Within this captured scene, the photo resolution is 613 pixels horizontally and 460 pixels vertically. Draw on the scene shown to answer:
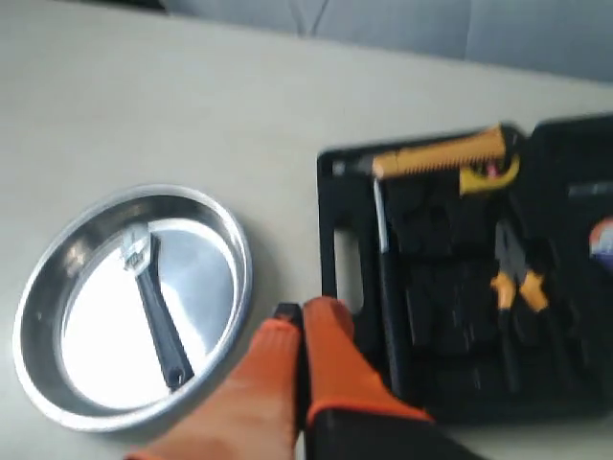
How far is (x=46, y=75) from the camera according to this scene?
68.8 centimetres

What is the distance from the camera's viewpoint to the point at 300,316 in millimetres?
106

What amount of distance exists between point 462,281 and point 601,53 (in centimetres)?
35.3

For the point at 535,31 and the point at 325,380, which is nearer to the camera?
the point at 325,380

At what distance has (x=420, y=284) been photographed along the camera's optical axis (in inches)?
15.71

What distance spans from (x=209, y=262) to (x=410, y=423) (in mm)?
429

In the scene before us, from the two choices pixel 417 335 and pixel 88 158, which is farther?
pixel 88 158

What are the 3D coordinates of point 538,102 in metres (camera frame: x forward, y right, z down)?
(0.503, 0.246, -0.114)

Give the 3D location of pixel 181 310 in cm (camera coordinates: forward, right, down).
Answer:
(46.1, -12.0, 9.7)

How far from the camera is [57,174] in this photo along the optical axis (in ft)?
1.914

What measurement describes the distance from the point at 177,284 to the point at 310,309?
391 mm

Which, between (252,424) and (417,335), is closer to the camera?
(252,424)

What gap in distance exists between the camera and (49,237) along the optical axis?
537 mm

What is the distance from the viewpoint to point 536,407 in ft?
1.111

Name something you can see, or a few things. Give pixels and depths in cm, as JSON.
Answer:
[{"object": "case", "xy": [330, 231], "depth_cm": 43.8}]

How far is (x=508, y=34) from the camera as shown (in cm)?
58.7

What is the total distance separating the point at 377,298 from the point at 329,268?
0.049 m

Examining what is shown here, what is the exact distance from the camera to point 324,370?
8.4cm
